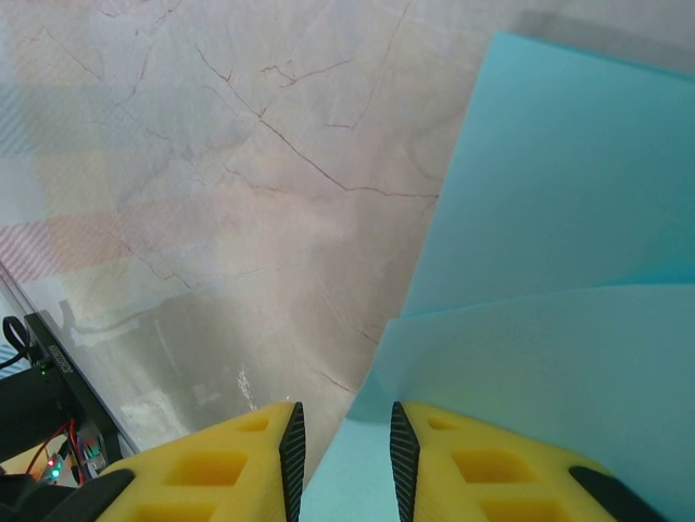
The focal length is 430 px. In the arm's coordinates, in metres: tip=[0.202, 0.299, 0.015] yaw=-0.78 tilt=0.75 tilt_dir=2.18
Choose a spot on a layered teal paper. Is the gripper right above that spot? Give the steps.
Layered teal paper: pixel (568, 198)
Where the gripper would land: (370, 407)
Gap right in the image: about 0.035 m
Gap up in the image: about 0.053 m
Image right, in the arm's axes = (cos(yaw), sin(yaw)) = (cos(-0.78), sin(-0.78)) = (0.711, -0.703)
Image up, in the arm's axes = (-sin(yaw), cos(yaw)) = (0.703, 0.711)
Move = gap right * image right + gap up * image up = 0.035 * (0.711, -0.703) + 0.053 * (0.703, 0.711) = (0.062, 0.013) m
New position = tip + move = (0.202, 0.299) + (0.062, 0.013) = (0.264, 0.312) m
Length of the move = sqrt(0.062^2 + 0.013^2) = 0.063 m
Lined up (within 0.02 m)? 0.063 >= 0.02, so no
